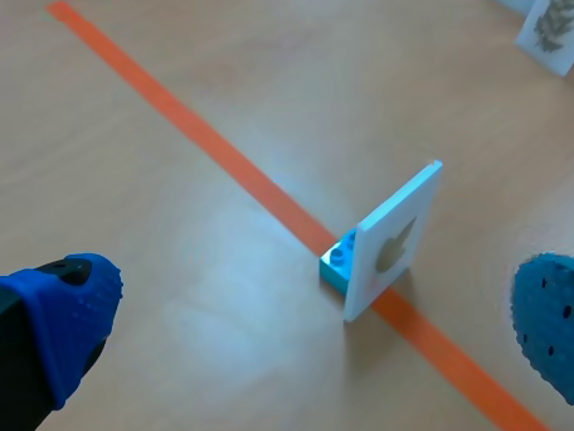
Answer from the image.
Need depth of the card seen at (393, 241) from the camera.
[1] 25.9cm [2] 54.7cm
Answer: 1
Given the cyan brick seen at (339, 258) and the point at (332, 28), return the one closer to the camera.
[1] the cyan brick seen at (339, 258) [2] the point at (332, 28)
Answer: 1
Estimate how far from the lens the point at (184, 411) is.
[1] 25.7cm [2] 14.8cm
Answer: 1
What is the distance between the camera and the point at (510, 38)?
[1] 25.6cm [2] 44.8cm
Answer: 2
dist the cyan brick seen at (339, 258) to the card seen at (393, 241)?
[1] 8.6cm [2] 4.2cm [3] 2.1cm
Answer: 2
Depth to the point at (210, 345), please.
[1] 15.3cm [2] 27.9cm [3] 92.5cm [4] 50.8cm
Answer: 2
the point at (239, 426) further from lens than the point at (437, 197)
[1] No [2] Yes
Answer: 1
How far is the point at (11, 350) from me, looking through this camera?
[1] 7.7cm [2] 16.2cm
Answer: 1
